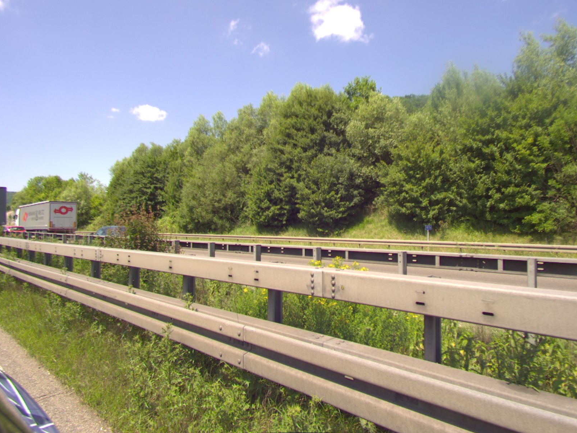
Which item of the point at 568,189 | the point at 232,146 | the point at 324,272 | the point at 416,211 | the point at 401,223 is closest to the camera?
the point at 324,272

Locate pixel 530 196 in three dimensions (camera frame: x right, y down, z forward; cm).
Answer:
(1312, -103, 1896)

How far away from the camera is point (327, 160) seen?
3012cm

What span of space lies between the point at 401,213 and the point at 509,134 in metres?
7.84

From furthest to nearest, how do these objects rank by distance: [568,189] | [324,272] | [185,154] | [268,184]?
[185,154] → [268,184] → [568,189] → [324,272]

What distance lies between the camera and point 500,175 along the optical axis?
65.6 ft

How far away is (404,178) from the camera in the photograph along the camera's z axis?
24456 millimetres

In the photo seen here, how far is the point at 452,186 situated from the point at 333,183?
8.75 m

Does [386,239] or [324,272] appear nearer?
[324,272]

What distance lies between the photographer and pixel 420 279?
9886 mm

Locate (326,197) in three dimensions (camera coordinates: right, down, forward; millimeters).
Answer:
(3019, -1466, 28039)

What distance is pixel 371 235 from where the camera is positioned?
26.8 metres

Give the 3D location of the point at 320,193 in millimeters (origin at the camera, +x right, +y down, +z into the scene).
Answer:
(2610, -1751, 28802)

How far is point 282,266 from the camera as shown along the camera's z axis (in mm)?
13538

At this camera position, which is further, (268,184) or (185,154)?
(185,154)

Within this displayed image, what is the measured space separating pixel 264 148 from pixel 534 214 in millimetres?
25603

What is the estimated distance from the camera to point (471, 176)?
854 inches

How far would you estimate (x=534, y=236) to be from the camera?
19419mm

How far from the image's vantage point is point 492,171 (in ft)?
68.0

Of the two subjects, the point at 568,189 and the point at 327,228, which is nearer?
the point at 568,189

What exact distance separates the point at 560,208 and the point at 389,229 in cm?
1051

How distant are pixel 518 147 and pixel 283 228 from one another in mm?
20222

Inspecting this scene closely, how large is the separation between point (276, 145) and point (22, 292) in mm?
26611
